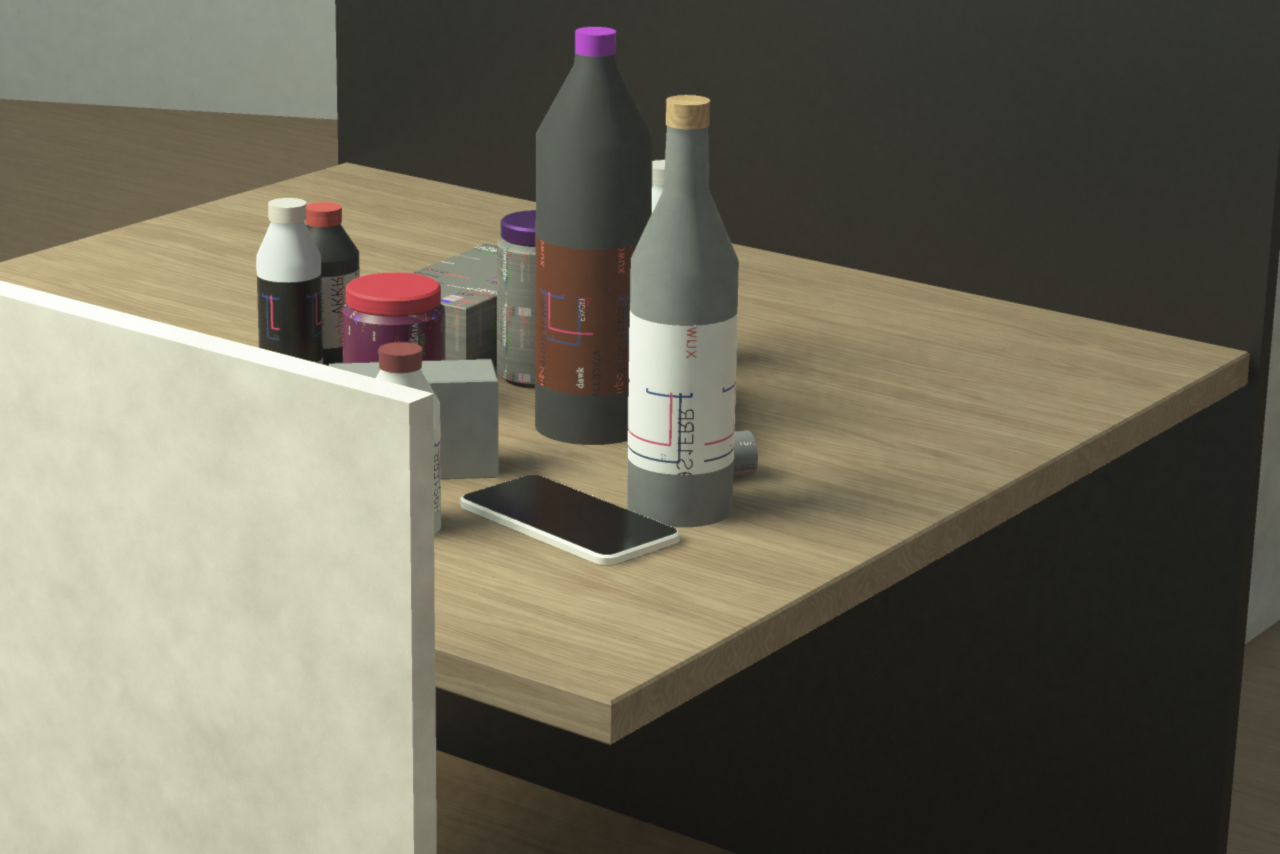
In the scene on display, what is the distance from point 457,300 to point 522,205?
0.528m

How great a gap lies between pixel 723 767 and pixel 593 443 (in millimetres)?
796

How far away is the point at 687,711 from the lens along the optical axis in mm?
3032

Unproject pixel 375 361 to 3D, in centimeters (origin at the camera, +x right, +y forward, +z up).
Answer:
(-20.4, 233.2, 5.1)

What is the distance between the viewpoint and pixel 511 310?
7.915ft

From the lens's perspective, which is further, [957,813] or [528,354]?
[957,813]

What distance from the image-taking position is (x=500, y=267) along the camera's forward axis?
241.2 centimetres

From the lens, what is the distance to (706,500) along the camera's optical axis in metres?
2.145

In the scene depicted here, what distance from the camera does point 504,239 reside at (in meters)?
2.404

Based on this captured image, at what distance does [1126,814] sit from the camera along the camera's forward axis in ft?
9.020

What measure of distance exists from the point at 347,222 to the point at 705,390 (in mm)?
863

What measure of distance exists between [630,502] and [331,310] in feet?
1.360

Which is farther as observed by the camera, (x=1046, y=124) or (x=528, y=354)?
(x=1046, y=124)

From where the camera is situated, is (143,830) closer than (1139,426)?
Yes

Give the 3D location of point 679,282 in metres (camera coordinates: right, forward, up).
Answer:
(0.027, 2.087, 0.100)

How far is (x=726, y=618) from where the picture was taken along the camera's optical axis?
199.1 cm

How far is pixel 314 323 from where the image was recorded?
242.8 cm

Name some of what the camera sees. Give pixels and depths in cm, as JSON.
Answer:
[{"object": "bottle", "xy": [588, 245], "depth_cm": 225.6}]
